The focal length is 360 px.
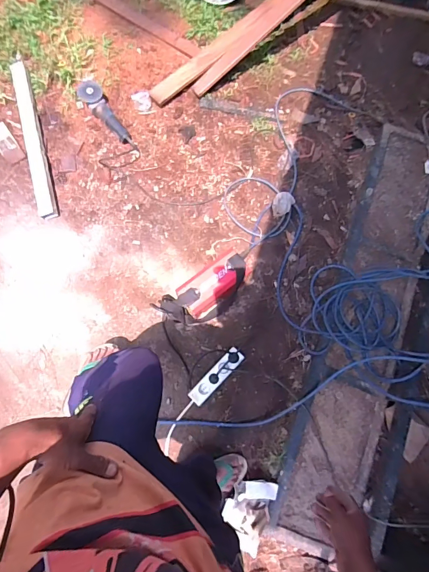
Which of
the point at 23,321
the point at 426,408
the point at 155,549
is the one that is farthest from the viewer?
the point at 23,321

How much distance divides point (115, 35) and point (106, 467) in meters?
1.772

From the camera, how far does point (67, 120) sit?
1.505 meters

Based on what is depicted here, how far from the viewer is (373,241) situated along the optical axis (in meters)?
1.429

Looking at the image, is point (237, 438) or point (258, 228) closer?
point (237, 438)

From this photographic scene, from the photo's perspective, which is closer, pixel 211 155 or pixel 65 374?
pixel 65 374

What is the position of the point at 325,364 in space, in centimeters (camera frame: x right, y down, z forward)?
(40.0, 28.2, 130.8)

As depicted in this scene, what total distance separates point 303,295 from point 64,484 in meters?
1.133

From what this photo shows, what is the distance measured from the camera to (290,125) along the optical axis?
1573 mm

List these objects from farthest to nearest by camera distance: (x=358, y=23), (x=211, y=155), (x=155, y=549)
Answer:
1. (x=358, y=23)
2. (x=211, y=155)
3. (x=155, y=549)

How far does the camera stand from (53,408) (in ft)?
4.139

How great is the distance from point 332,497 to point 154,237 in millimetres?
1076

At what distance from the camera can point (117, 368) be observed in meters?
0.716

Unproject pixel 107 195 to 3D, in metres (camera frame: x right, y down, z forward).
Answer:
(-0.431, -0.361, 1.456)

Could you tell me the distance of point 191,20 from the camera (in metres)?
1.663

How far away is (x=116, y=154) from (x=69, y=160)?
7.40 inches

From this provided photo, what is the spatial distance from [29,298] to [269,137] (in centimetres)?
116.7

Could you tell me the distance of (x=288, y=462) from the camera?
1.243 m

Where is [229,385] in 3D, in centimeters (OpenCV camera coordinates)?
(5.5, 36.6, 133.4)

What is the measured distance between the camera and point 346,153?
1558mm

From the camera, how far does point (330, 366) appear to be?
4.272ft

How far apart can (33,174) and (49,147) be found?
15.7 cm

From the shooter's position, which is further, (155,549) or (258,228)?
(258,228)
